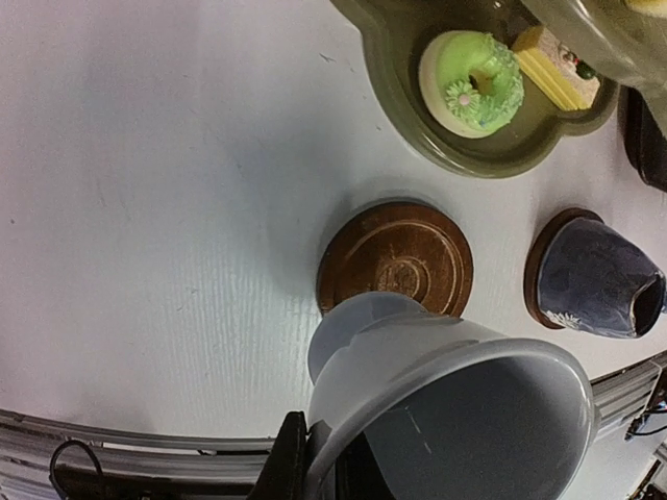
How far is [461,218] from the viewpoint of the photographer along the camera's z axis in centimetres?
22.9

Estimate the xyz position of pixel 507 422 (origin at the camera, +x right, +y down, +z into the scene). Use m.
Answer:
(0.065, 0.063, 0.103)

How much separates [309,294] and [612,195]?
294mm

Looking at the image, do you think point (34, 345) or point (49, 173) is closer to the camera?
point (49, 173)

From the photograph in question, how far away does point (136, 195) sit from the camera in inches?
7.41

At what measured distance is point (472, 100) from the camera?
0.172 m

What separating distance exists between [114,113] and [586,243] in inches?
13.03

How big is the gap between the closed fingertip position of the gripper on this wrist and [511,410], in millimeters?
67

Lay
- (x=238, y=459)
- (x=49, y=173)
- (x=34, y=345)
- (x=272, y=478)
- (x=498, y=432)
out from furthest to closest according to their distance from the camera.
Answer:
(x=238, y=459)
(x=34, y=345)
(x=49, y=173)
(x=498, y=432)
(x=272, y=478)

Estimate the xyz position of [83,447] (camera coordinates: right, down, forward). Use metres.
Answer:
(-0.203, 0.172, 0.218)

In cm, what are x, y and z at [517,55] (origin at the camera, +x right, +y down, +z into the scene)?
(13.4, -13.0, 19.5)

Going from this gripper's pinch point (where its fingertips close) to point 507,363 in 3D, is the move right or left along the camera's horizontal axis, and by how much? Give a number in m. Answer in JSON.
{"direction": "right", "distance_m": 0.063}

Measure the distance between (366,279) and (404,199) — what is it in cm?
5.6

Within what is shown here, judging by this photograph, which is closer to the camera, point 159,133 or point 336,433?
point 336,433

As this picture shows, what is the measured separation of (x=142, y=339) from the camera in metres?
0.210

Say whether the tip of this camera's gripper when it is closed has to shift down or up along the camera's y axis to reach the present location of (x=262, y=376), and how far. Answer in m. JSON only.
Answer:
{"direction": "down", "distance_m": 0.039}

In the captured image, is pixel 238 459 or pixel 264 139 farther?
pixel 238 459

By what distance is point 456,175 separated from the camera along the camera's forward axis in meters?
0.221

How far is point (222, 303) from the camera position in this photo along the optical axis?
0.214m

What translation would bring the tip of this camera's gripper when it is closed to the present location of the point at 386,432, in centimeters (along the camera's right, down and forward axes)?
(2.8, 3.0, 4.6)

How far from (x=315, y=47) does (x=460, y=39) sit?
8.4cm

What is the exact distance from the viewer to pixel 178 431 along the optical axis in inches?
9.17

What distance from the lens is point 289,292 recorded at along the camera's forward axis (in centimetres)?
22.0

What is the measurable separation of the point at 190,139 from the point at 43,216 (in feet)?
0.369

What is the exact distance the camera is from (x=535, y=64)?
191 millimetres

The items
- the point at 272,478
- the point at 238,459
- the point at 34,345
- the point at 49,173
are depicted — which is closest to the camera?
the point at 272,478

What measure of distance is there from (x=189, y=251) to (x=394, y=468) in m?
0.160
